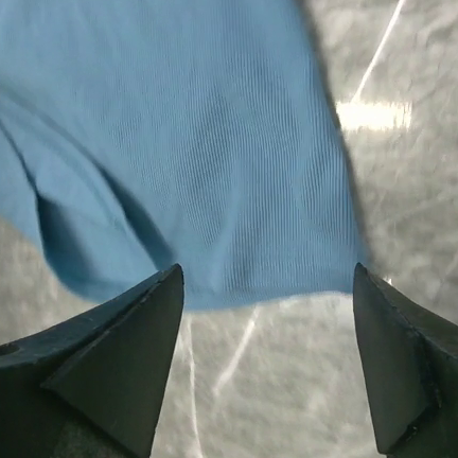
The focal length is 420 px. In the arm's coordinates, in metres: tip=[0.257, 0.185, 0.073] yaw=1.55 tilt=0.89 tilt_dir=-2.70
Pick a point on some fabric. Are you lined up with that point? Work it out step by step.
Fabric: pixel (139, 117)
Going straight down, the gripper lands at: (334, 251)
Gap right in the picture ≈ -0.127 m
Gap up in the picture ≈ 0.073 m
Picture right, in the arm's axes = (cos(yaw), sin(yaw)) = (cos(1.55), sin(1.55)) = (0.021, 1.000)
Picture up, in the arm's axes = (-sin(yaw), cos(yaw)) = (-1.000, 0.021)
Move = gap right · picture right + gap up · picture up = -0.127 · (0.021, 1.000) + 0.073 · (-1.000, 0.021) = (-0.076, -0.125) m
New position = tip + move = (0.257, 0.185) + (-0.076, -0.125) = (0.181, 0.060) m
Length of the move = √((-0.076)² + (-0.125)²) = 0.146 m
Lined up (within 0.02 m)? 0.146 ≥ 0.02, so no
